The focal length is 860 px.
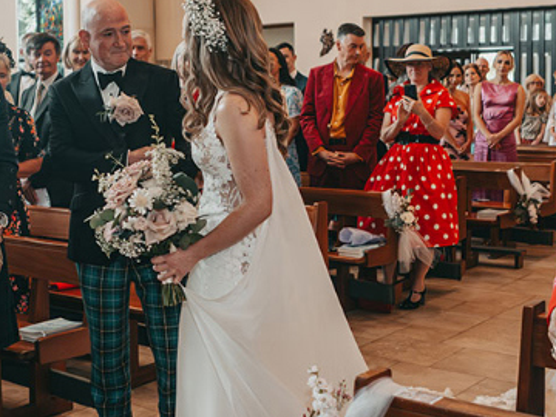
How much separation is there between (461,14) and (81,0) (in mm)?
5983

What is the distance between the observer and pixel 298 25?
48.4 feet

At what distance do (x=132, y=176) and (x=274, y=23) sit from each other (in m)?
13.0

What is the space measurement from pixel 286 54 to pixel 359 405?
544 centimetres

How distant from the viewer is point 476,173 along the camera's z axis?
6.78 m

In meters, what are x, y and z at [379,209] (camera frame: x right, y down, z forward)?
(0.58, 0.00, 5.23)

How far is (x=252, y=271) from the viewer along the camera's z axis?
2.47 metres

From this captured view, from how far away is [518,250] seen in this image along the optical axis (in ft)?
23.3

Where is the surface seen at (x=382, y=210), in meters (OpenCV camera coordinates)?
(0.60, 0.01, 5.22)

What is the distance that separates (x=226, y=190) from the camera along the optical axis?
8.31 feet

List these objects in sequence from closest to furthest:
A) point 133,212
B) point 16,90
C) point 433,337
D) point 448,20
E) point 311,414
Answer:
point 311,414, point 133,212, point 433,337, point 16,90, point 448,20

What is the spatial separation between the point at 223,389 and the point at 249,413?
0.09 m

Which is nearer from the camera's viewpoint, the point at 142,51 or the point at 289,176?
the point at 289,176

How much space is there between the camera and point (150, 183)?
2.44 metres

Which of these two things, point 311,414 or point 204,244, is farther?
point 204,244

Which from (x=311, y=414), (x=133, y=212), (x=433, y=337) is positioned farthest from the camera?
(x=433, y=337)

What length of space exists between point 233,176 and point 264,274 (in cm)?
29

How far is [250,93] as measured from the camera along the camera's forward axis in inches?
97.9

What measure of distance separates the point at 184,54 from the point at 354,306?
3.32m

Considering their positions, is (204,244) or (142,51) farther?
(142,51)

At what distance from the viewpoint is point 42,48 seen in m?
5.06

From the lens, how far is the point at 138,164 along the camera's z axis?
2463 millimetres

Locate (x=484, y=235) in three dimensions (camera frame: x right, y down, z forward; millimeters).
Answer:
(1883, 234, 8437)
